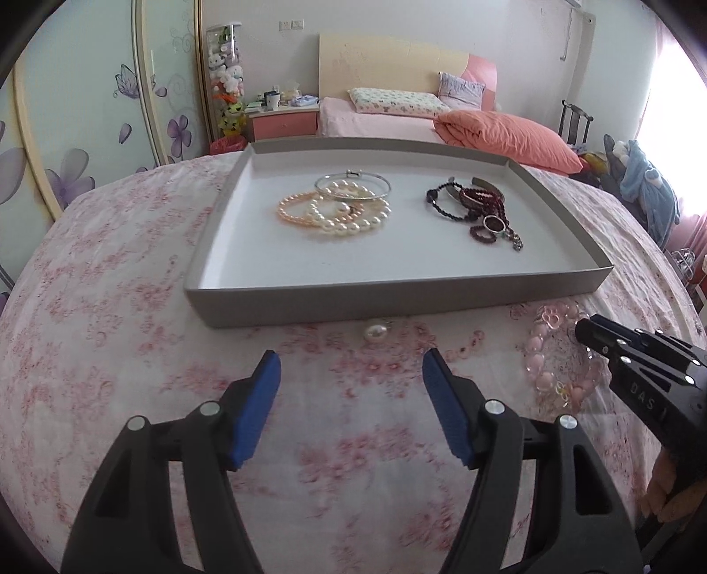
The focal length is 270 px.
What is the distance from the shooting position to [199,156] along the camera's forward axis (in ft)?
5.098

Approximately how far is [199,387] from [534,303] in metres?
0.226

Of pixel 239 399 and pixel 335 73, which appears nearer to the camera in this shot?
pixel 239 399

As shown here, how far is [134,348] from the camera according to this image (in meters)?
0.128

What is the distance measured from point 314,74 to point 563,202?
2.000m

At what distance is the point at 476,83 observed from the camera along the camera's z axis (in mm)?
1560

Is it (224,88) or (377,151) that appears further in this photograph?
(224,88)

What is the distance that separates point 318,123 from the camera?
152.5 centimetres

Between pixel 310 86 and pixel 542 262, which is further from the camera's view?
pixel 310 86

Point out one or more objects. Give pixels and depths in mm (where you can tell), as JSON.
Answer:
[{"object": "floral pink cloth", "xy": [132, 274], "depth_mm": 166}, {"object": "thin silver bangle", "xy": [353, 183]}, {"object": "single pearl earring", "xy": [376, 331], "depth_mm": 142}]

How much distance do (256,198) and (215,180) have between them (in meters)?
0.079

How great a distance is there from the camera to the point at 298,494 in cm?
9.3

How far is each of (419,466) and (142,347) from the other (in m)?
0.170

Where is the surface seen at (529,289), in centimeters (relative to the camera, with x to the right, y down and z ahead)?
(11.8, 0.1, 15.3)

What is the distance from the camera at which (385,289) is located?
0.432 feet

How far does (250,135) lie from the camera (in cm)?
162.9

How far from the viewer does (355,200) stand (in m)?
0.220

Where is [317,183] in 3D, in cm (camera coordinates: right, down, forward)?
(-3.3, -10.2, 24.8)
